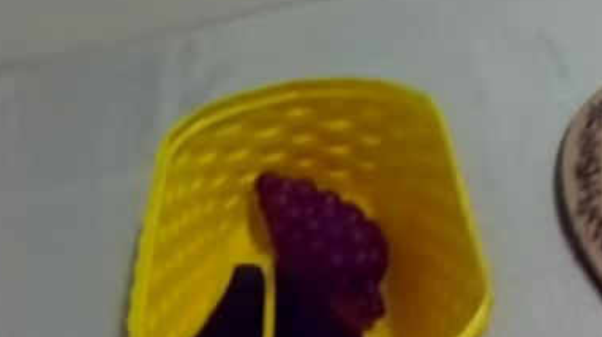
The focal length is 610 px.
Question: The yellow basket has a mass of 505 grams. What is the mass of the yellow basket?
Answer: 505 grams

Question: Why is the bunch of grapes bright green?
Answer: The grapes aren't green; they are a dark reddish purple.

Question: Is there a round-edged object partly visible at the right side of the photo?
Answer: Yes, partly cut off

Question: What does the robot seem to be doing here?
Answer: Picking or placing toy-like grapes in a basket

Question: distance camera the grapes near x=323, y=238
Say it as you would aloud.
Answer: sixteen inches

